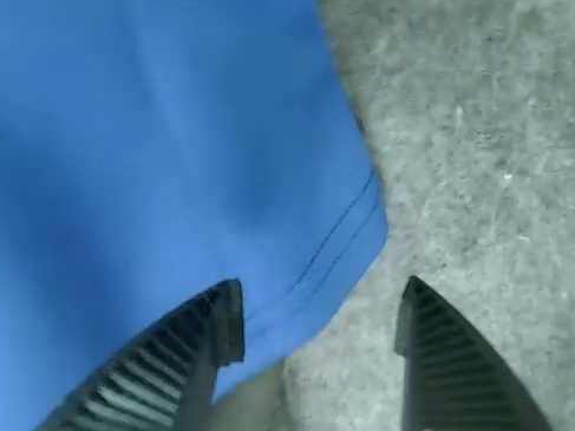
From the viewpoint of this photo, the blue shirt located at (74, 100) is 11 cm away.
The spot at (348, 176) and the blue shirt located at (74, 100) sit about 9 cm from each other.
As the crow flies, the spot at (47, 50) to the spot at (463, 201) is 14 cm.
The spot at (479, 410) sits 9 cm from the camera.
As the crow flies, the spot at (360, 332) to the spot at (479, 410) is 12 cm.
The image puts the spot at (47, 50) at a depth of 10 cm.
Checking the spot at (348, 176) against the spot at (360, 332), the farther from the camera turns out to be the spot at (360, 332).
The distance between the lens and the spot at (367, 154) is 18 cm.
